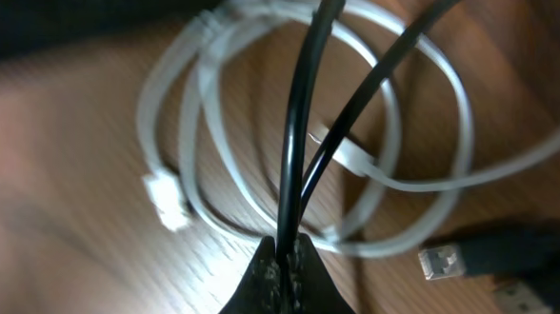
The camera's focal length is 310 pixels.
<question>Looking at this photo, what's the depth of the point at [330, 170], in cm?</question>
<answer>13.0</answer>
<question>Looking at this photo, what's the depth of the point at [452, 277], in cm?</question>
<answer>12.4</answer>
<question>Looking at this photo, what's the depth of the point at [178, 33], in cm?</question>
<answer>14.0</answer>
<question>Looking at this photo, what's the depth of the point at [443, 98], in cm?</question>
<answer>11.7</answer>
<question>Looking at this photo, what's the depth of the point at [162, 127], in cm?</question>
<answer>14.7</answer>
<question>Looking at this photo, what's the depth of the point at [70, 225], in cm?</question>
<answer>16.8</answer>
